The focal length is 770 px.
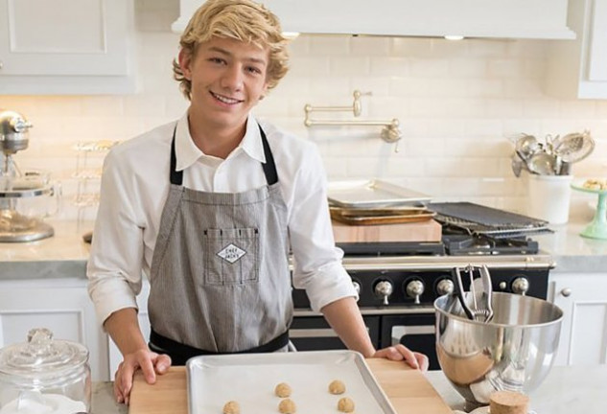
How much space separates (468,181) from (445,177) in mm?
112

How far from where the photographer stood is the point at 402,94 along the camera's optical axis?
3.32 metres

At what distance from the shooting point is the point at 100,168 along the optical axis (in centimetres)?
316

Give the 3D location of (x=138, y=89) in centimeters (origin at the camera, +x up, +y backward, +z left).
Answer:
(46, -302, 65)

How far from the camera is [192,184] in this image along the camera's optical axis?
181 cm

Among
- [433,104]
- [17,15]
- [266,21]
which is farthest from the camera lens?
[433,104]

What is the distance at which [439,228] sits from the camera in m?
2.81

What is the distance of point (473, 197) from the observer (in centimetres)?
347

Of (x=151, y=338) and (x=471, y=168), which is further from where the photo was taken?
(x=471, y=168)

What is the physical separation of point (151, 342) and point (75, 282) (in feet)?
2.81

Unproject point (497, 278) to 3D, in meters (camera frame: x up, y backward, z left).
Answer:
(-0.26, -2.77, -0.70)

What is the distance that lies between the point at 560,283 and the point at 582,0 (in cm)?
113

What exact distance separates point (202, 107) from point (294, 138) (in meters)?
0.27

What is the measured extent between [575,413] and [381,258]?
1.33 metres

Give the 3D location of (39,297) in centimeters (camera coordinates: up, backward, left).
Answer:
(-31, -262, 90)

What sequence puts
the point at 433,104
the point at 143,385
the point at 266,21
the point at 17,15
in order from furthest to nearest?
the point at 433,104 → the point at 17,15 → the point at 266,21 → the point at 143,385

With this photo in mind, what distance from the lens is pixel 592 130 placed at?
3479mm

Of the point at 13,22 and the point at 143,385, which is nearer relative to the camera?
the point at 143,385

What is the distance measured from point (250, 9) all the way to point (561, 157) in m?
2.10

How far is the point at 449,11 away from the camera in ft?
9.32

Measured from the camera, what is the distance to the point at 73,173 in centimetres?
313

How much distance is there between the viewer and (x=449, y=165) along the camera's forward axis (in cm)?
341

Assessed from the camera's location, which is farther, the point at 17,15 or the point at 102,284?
the point at 17,15
